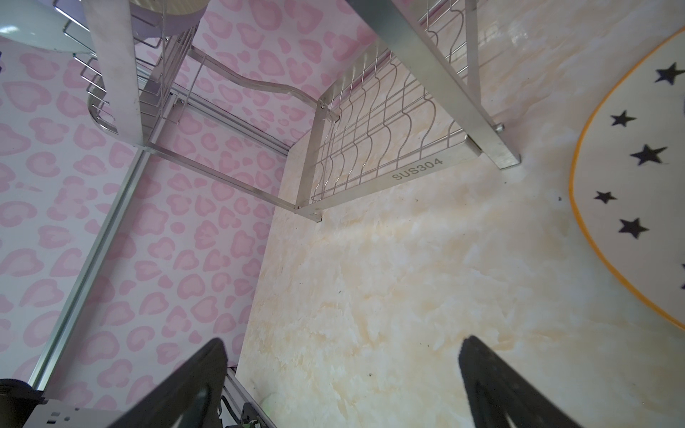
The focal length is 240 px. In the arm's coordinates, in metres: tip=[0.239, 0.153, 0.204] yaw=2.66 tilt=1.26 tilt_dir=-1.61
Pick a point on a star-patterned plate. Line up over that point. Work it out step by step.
Star-patterned plate: at (624, 190)
Going straight down, the gripper lands at: (528, 363)
Offset right in the image ≈ 0.102 m
Offset up in the image ≈ 0.096 m
Image right, in the arm's axes = (cos(yaw), sin(yaw)) = (cos(2.66), sin(2.66)) = (-0.886, 0.463)
Image up, in the arm's axes = (-sin(yaw), cos(yaw)) = (-0.463, -0.886)
Move = offset right * image right + offset up * image up = 0.102 * (-0.886, 0.463) + 0.096 * (-0.463, -0.886) = (-0.135, -0.038) m
New position = tip + move = (0.239, 0.153) + (-0.135, -0.038) = (0.104, 0.115) m
Length of the move = sqrt((-0.135)^2 + (-0.038)^2) = 0.140 m
Lined up before moving (within 0.02 m)? 0.140 >= 0.02, so no
